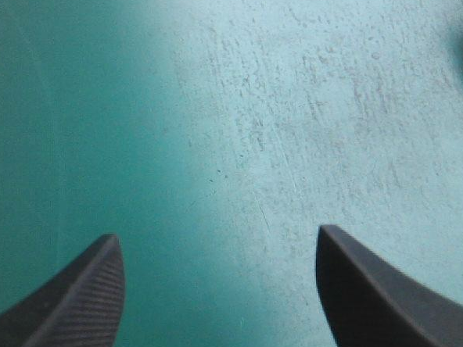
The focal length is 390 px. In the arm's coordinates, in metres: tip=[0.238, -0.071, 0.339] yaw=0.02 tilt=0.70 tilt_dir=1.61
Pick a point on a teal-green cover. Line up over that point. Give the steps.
Teal-green cover: pixel (84, 105)
Going straight down, the gripper lands at: (224, 282)
Offset right in the picture ≈ -0.155 m
Offset up in the picture ≈ 0.201 m
Picture right, in the arm's axes = (cos(yaw), sin(yaw)) = (cos(0.02), sin(0.02)) = (1.000, 0.020)
Picture up, in the arm's axes = (-sin(yaw), cos(yaw)) = (-0.020, 1.000)
Move = offset right * picture right + offset up * picture up = -0.155 * (1.000, 0.020) + 0.201 * (-0.020, 1.000) = (-0.159, 0.198) m
Goal = tip + move = (0.238, -0.071) + (-0.159, 0.198) = (0.079, 0.127) m
Length of the move = sqrt((-0.159)^2 + 0.198^2) = 0.254 m
Lined up to begin with (within 0.02 m)? 0.254 >= 0.02, so no
